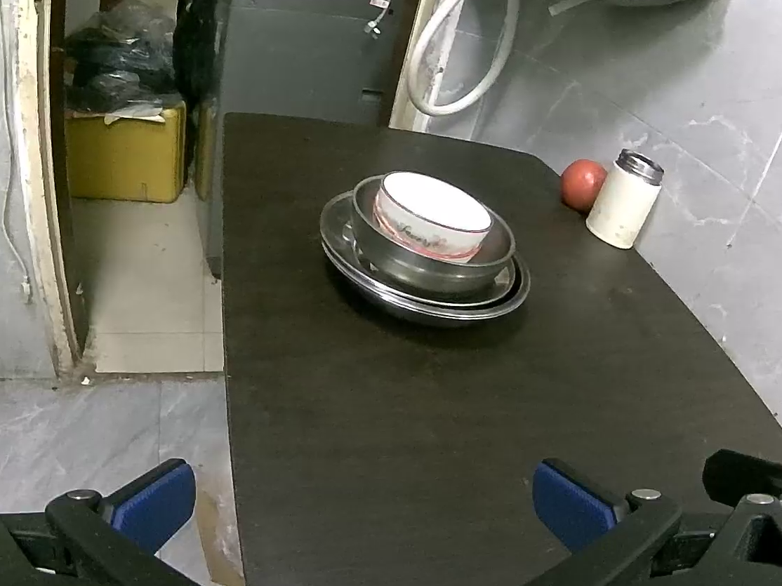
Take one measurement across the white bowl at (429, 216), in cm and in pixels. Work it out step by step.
Real size ≈ 8.1 cm
Edges: (378, 191), (482, 242)
Size in the image = √((482 - 378)² + (242 - 191)²) = 116 px
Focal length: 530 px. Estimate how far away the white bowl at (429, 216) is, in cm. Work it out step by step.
Depth = focal length · real size / size in the image = 530 · 8.1 / 116 = 37.0 cm
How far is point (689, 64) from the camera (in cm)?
47.0
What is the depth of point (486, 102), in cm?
92.0
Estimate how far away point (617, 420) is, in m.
0.342
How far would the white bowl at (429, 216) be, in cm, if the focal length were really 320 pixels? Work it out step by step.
Depth = focal length · real size / size in the image = 320 · 8.1 / 116 = 22.3 cm
